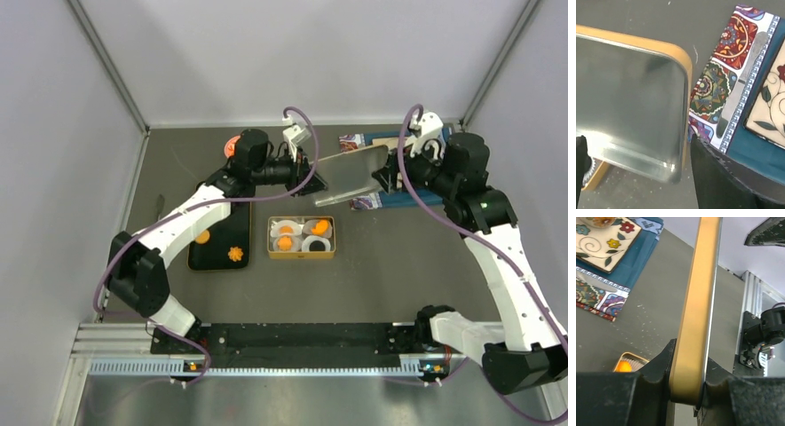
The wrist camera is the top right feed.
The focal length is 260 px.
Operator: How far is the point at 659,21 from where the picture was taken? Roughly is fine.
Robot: 0.54m.
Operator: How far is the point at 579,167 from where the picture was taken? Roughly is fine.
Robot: 0.12m.
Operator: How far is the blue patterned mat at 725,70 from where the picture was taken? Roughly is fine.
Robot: 0.50m.
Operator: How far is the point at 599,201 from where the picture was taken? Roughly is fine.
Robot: 0.42m.
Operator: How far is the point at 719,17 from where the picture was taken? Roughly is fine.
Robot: 0.54m.
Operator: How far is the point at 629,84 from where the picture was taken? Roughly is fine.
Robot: 0.15m.
